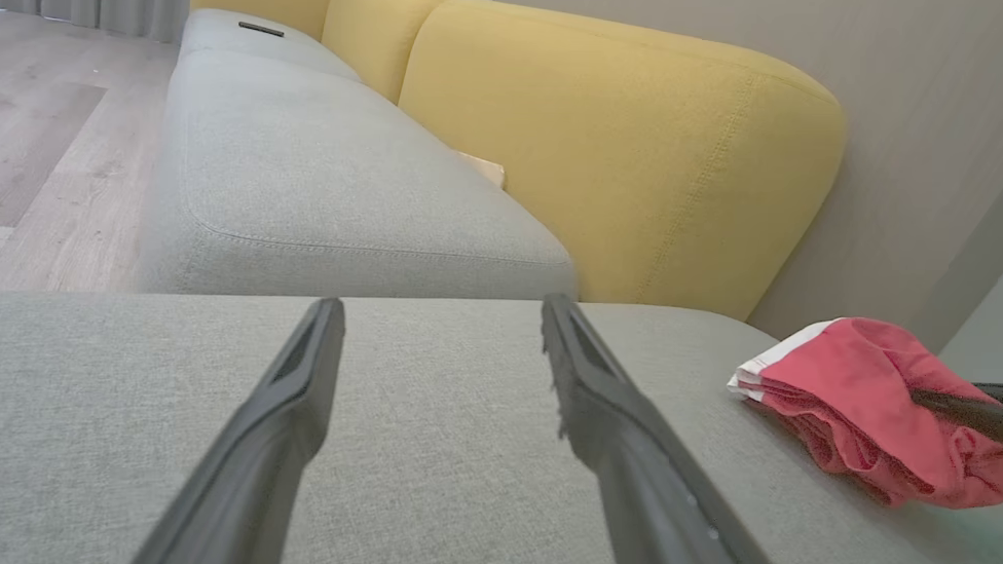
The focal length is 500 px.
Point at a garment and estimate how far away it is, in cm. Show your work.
Pixel: (851, 389)
Edge pixels: (845, 475), (935, 357)
Span in the image = √((935 - 845)² + (475 - 357)²) = 148 px
True span ≈ 9.8 cm
Distance from the camera = focal length × true span / span in the image = 500 × 9.8 / 148 = 33.1 cm
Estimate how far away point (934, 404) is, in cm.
30.0
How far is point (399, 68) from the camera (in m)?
1.600
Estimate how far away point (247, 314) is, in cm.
33.1
